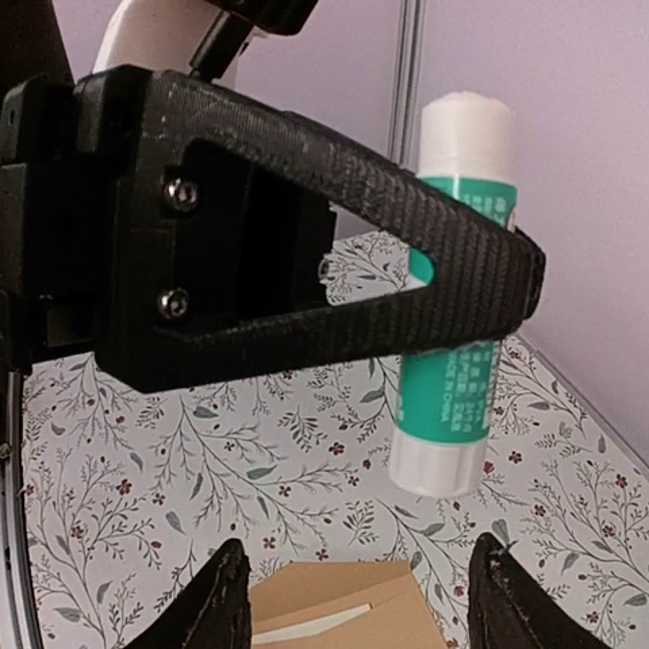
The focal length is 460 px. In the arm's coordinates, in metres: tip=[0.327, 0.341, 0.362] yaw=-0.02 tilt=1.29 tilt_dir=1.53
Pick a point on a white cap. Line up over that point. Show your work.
White cap: pixel (433, 469)
Where the gripper would land: below the picture
Offset right in the picture: about 0.013 m
Offset up in the picture: about 0.007 m
Picture right, in the arm's axes = (cos(yaw), sin(yaw)) = (cos(-0.02), sin(-0.02)) = (1.000, -0.020)
Picture up, in the arm's axes = (-sin(yaw), cos(yaw)) = (0.020, 1.000)
Move = offset right * picture right + offset up * picture up = 0.013 * (1.000, -0.020) + 0.007 * (0.020, 1.000) = (0.013, 0.007) m
Goal = tip + move = (0.327, 0.341) + (0.013, 0.007) = (0.340, 0.348) m
Length of the move = sqrt(0.013^2 + 0.007^2) = 0.015 m
Lined up before moving (within 0.02 m)? 0.015 < 0.02, so yes
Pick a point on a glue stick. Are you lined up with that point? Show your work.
Glue stick: pixel (468, 129)
Where the gripper would land: below the picture
Offset right in the picture: about 0.016 m
Offset up in the picture: about 0.039 m
Picture right, in the arm's axes = (cos(yaw), sin(yaw)) = (cos(-0.02), sin(-0.02)) = (1.000, -0.020)
Picture up, in the arm's axes = (-sin(yaw), cos(yaw)) = (0.020, 1.000)
Move = offset right * picture right + offset up * picture up = 0.016 * (1.000, -0.020) + 0.039 * (0.020, 1.000) = (0.017, 0.039) m
Goal = tip + move = (0.327, 0.341) + (0.017, 0.039) = (0.344, 0.380) m
Length of the move = sqrt(0.017^2 + 0.039^2) = 0.043 m
Lined up (within 0.02 m)? 0.043 >= 0.02, so no
